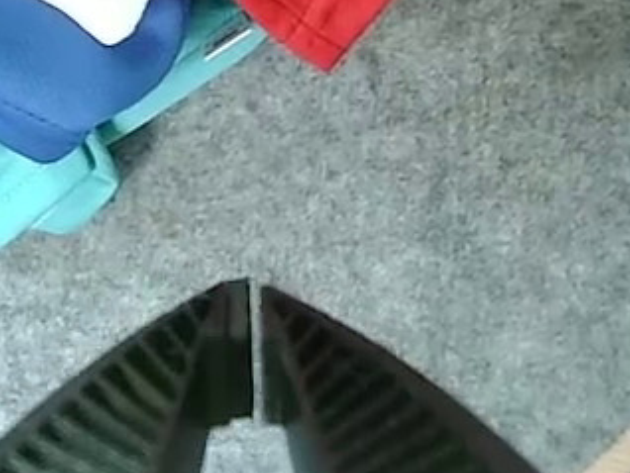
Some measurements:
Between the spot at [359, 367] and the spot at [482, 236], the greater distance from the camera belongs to the spot at [482, 236].
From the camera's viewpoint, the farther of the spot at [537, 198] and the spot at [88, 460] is the spot at [537, 198].
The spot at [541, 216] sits 0.231 m from the camera.
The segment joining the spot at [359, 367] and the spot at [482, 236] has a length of 0.130 m.
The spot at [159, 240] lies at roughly 0.255 m from the camera.
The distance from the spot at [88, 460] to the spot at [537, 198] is 0.161 m.
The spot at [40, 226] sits 0.243 m from the camera.
